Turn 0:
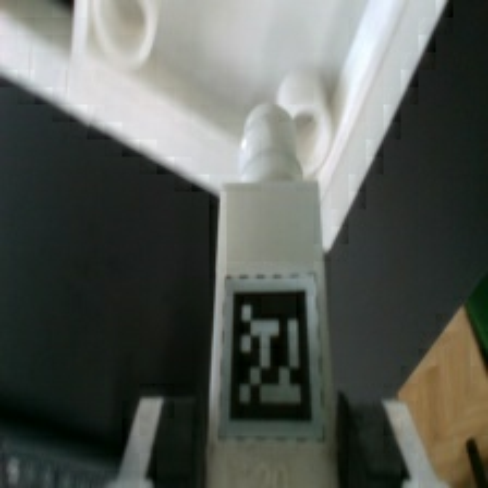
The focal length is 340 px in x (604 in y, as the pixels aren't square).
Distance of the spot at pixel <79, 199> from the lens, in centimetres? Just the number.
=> 27.7
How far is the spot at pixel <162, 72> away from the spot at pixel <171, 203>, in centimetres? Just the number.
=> 7.3
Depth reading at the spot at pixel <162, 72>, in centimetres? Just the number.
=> 22.1
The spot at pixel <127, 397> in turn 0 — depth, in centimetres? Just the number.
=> 39.1
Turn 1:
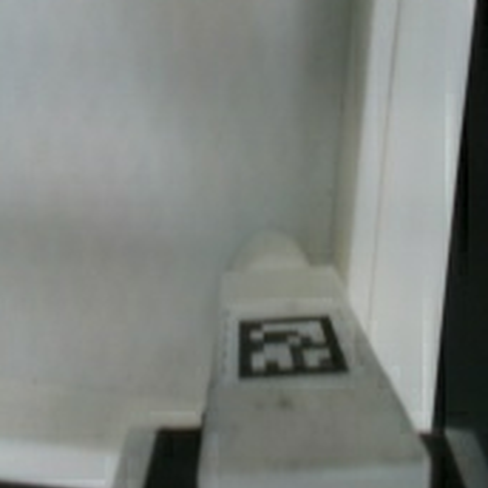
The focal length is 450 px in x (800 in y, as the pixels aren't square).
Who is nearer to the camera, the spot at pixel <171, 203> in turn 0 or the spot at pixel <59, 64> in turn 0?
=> spot at pixel <59, 64> in turn 0
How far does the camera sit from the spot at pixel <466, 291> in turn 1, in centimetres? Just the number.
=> 15.4
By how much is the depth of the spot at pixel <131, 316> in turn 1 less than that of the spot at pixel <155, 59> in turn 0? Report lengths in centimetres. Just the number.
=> 7.2
